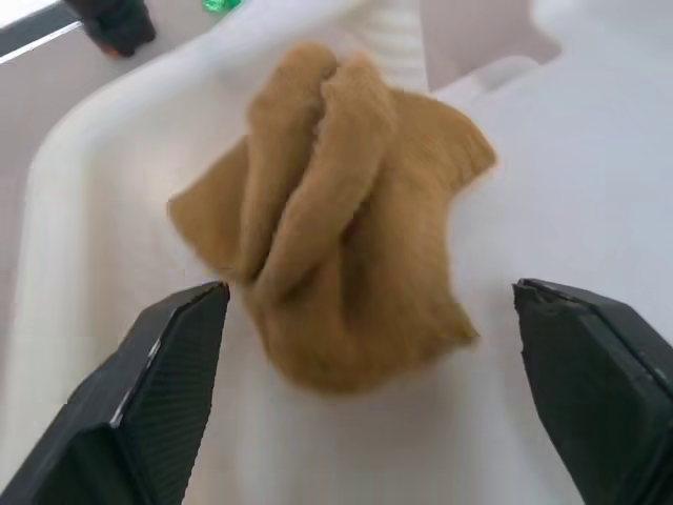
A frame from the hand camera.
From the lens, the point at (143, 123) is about 136mm away.
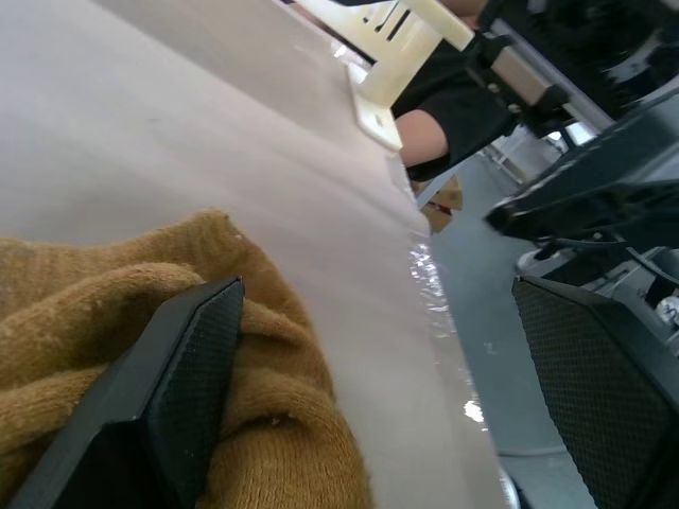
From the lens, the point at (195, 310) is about 73mm away.
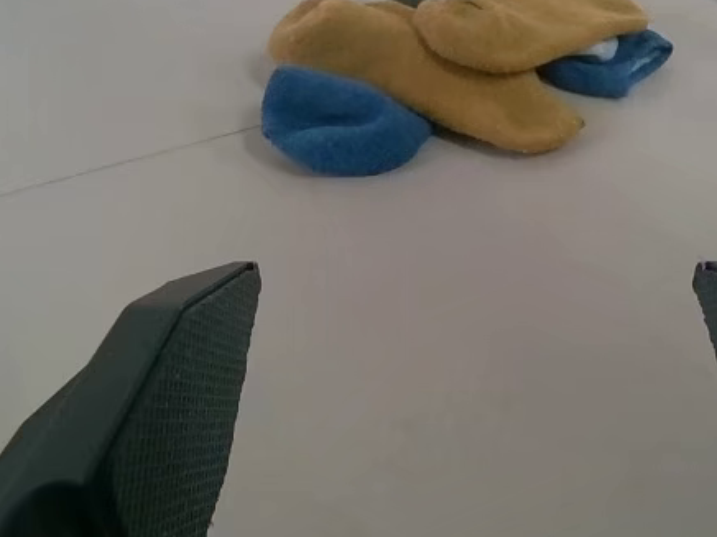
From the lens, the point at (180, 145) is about 313mm away.
